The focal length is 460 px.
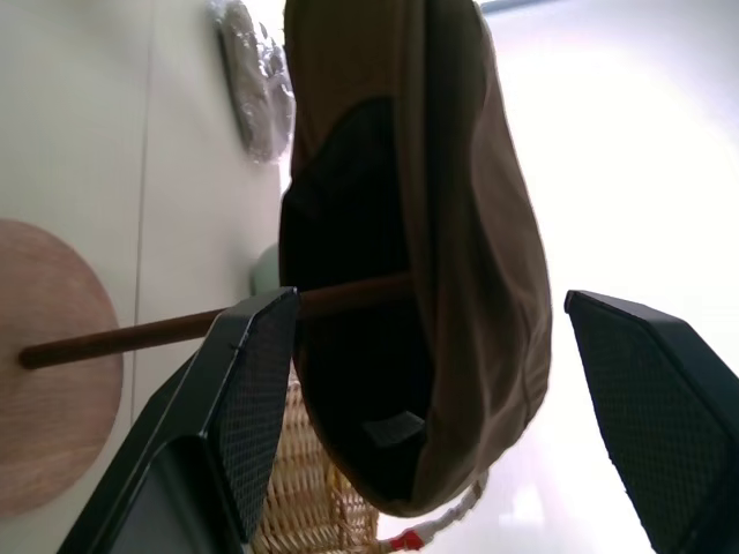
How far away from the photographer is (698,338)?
7.0cm

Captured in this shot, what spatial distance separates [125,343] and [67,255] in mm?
91

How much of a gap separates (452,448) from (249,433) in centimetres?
5.7

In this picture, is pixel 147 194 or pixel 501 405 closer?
pixel 501 405

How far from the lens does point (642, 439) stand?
0.074 meters

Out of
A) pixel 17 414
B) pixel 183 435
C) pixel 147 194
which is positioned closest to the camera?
pixel 183 435

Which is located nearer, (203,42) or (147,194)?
(147,194)

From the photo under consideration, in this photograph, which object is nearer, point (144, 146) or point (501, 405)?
point (501, 405)

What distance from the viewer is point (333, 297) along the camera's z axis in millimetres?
141

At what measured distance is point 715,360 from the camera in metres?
0.066

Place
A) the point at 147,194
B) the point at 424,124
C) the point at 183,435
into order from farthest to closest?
the point at 147,194 > the point at 424,124 > the point at 183,435

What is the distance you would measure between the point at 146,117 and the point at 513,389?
401 mm

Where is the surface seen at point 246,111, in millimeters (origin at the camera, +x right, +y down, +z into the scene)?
(-150, -214, 587)

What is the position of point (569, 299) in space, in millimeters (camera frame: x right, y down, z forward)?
(48, 5, 105)

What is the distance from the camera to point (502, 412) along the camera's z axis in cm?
11.5

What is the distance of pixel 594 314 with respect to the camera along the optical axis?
0.302 ft

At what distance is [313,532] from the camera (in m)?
0.429

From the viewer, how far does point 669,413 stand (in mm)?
67

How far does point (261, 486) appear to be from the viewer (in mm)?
76

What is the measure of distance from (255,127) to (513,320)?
56.3 cm

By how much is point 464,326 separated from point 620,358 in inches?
1.20

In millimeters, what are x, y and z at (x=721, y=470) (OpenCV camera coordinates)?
(48, 26, 61)
